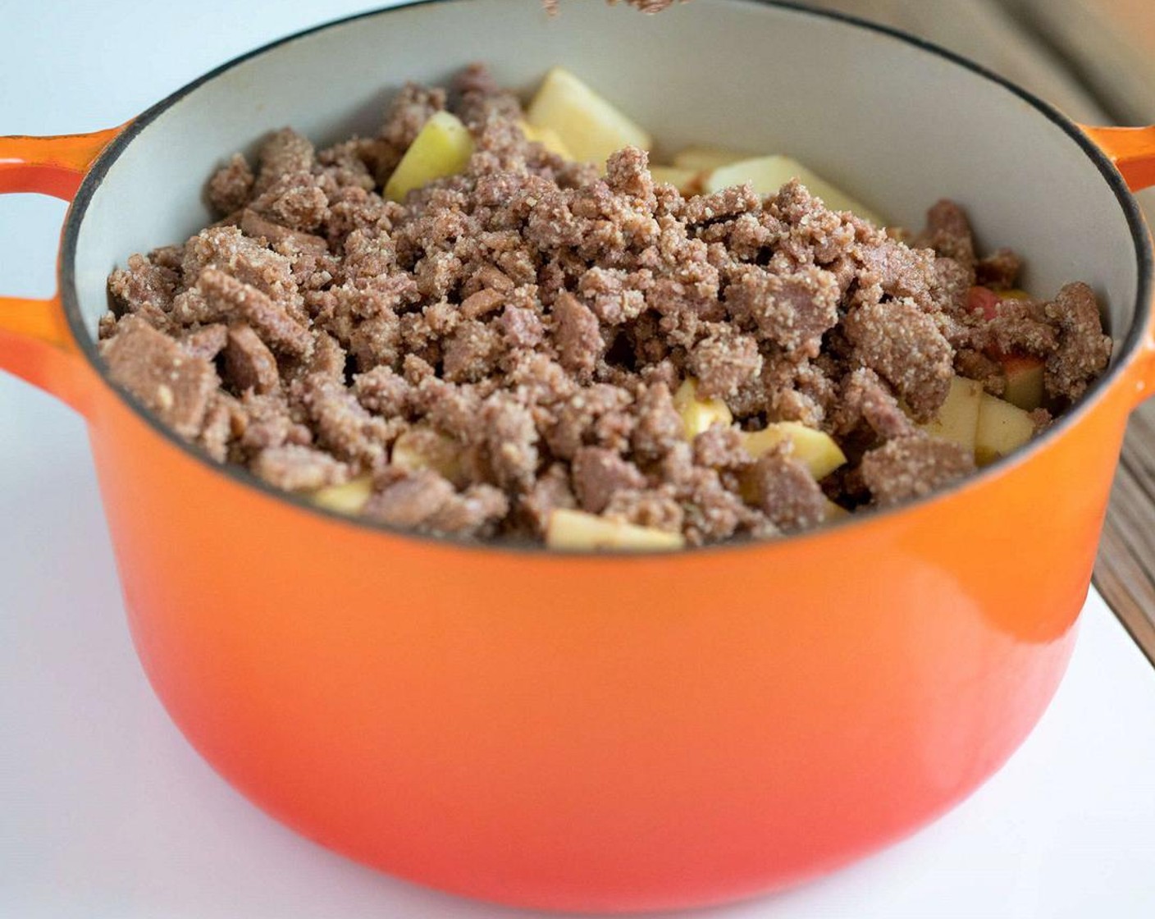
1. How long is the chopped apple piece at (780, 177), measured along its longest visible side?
42 mm.
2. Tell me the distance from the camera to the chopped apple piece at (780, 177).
529 mm.
